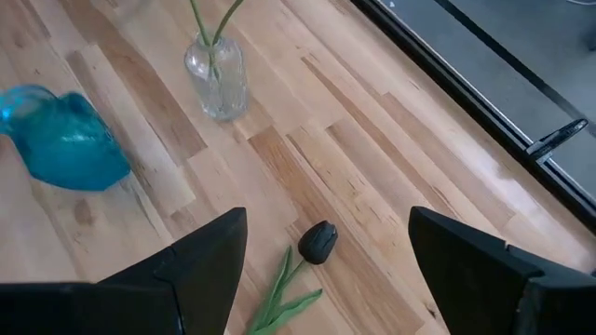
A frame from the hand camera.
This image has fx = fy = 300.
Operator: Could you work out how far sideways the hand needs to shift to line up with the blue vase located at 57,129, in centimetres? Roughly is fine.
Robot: 22 centimetres to the left
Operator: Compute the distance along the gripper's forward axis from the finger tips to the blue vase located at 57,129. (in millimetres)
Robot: around 153 millimetres
